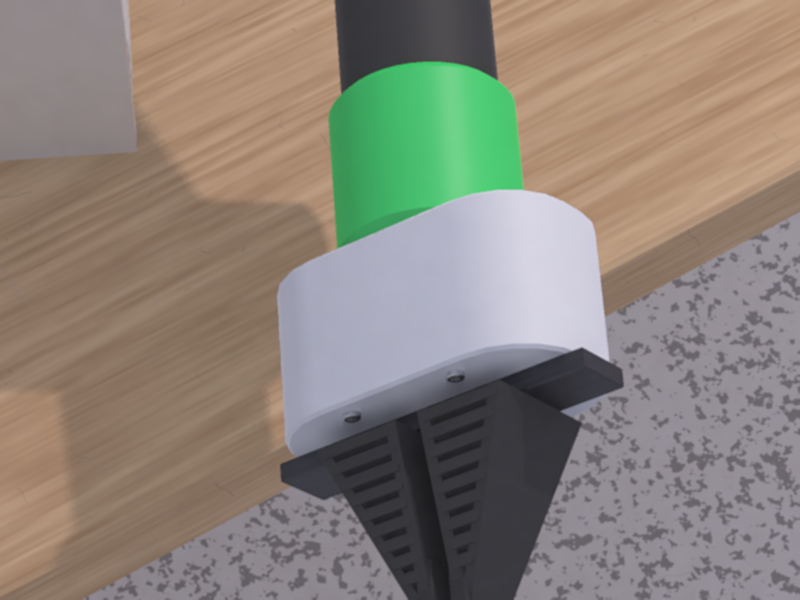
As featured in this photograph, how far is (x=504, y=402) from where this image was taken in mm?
810

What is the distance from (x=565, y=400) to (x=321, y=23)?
10.92 inches

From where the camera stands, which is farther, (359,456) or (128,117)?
(128,117)

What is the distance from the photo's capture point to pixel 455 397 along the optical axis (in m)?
0.82

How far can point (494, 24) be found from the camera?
1063 millimetres

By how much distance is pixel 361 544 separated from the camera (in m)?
1.86

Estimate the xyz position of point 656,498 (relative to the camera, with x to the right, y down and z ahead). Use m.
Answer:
(0.152, 0.118, 1.882)

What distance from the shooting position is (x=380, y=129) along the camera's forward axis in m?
0.85

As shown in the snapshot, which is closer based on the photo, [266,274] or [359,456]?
[359,456]

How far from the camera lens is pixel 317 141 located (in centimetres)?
103.5

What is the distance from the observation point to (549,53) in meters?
1.06

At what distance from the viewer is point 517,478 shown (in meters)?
0.82

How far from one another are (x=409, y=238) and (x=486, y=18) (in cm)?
8.3

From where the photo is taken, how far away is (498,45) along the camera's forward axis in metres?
1.06

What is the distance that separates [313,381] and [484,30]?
0.377ft

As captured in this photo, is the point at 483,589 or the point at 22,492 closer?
the point at 483,589

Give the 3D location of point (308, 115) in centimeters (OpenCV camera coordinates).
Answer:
(-3.0, -6.0, 104.1)

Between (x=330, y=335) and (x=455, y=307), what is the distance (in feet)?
0.14

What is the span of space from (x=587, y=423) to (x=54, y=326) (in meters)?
0.95

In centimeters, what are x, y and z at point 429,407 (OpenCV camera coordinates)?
(0.8, 2.8, 82.0)
